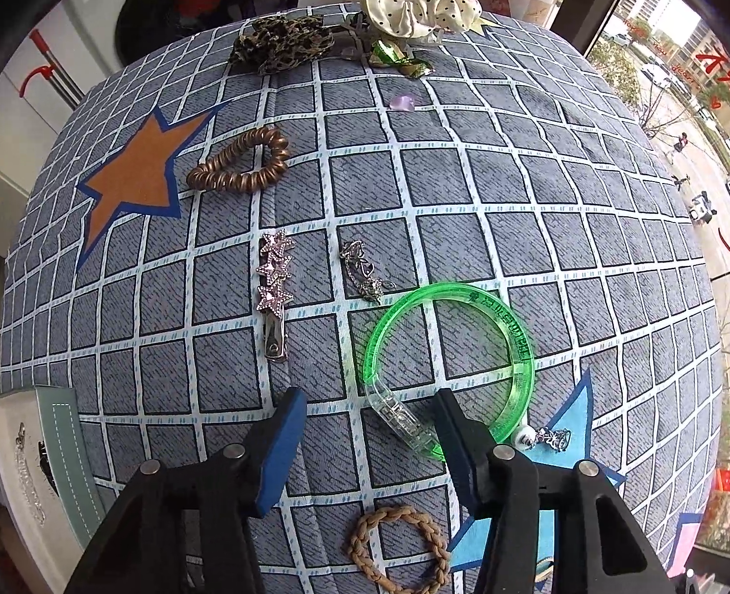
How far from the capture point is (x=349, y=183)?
0.151 metres

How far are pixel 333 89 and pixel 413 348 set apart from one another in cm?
18.2

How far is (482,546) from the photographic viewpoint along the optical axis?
4.02 inches

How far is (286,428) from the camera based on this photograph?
91 mm

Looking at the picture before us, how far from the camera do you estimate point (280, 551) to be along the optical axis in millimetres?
102

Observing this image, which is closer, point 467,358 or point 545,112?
point 467,358

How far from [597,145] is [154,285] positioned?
1.117ft

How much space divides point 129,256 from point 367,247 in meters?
0.148

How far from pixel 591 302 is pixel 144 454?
10.57 inches

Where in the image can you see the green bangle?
(516, 336)

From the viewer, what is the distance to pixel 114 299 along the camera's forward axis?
13.4 cm

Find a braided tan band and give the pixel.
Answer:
(434, 543)

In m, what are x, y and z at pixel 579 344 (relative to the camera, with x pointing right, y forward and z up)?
(0.115, 0.128, -0.024)

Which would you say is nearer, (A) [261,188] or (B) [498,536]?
(B) [498,536]

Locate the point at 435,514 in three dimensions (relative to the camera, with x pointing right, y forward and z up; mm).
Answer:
(33, 109, -101)

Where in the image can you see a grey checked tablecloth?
(535, 191)

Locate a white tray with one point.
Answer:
[6, 452]

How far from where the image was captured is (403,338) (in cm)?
13.0

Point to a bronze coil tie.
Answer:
(236,175)

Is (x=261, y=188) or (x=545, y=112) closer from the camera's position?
(x=261, y=188)

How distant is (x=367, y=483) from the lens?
0.113m

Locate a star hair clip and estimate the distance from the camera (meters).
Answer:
(275, 278), 0.132 meters

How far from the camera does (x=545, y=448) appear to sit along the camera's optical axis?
0.116m
